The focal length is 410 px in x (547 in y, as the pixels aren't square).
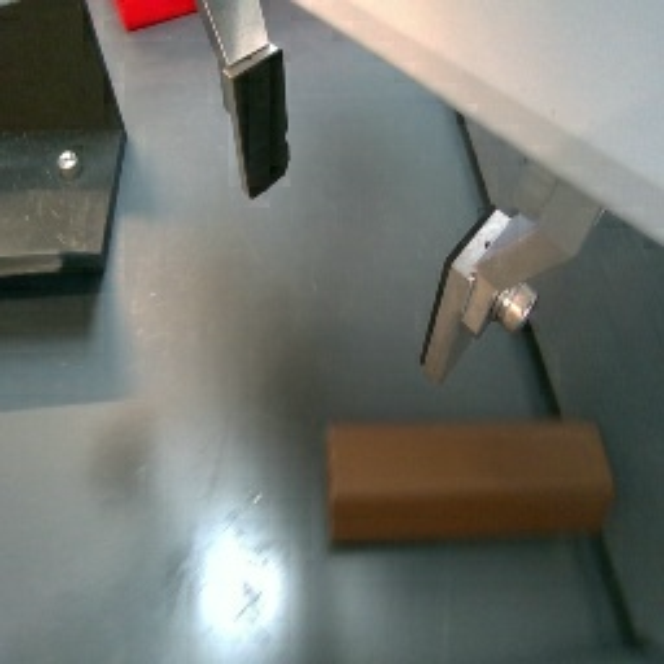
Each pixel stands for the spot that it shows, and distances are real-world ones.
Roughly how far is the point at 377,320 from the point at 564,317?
8.4cm

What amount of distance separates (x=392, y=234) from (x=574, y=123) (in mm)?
160

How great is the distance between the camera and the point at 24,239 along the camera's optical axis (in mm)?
196

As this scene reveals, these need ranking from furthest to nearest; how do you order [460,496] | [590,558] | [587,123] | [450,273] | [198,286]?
1. [198,286]
2. [590,558]
3. [460,496]
4. [450,273]
5. [587,123]

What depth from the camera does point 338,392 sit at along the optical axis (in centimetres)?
18.1

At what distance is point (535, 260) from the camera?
91 millimetres

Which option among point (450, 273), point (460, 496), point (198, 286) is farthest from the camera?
point (198, 286)

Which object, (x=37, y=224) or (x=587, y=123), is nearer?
(x=587, y=123)

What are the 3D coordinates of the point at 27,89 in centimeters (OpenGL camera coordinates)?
(-15.6, 9.5, -21.0)

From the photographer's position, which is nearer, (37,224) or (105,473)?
(105,473)

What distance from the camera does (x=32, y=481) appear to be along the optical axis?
0.517ft

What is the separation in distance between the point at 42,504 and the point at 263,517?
8.5cm

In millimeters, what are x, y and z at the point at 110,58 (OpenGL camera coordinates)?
(-144, 138, -270)

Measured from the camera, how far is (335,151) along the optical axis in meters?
0.245

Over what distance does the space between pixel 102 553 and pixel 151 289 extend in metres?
0.091

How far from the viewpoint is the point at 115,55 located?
0.889ft

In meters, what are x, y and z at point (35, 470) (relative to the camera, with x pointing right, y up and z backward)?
(-0.115, -0.041, -0.159)

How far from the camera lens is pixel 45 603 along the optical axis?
141mm

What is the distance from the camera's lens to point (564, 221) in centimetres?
8.3

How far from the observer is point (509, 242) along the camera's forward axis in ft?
0.312

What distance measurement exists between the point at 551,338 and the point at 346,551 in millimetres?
117

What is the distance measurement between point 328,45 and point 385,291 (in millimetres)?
167

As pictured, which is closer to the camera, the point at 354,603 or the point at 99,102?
the point at 354,603
